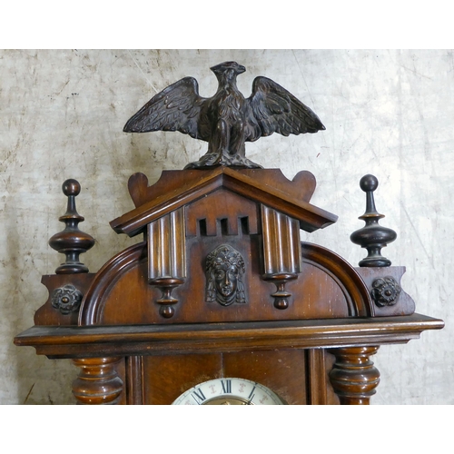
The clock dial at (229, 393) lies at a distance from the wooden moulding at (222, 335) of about 0.07m.
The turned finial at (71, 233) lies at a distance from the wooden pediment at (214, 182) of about 0.15m.
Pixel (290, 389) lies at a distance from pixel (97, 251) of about 0.36m.
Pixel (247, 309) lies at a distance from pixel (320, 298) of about 0.07m.
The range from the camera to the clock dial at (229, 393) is 0.78m.
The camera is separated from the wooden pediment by 0.78m.
